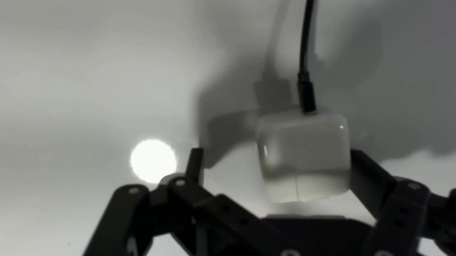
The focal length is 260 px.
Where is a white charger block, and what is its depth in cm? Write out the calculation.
Pixel: (303, 142)
Edge pixels: (299, 109), (310, 200)
Apparent span = √((310 - 299)² + (200 - 109)²) = 92 px
Real span ≈ 4.9 cm
Depth = focal length × real span / apparent span = 260 × 4.9 / 92 = 13.8 cm
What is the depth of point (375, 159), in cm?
16.1
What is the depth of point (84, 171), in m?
0.18
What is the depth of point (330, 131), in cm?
12.9
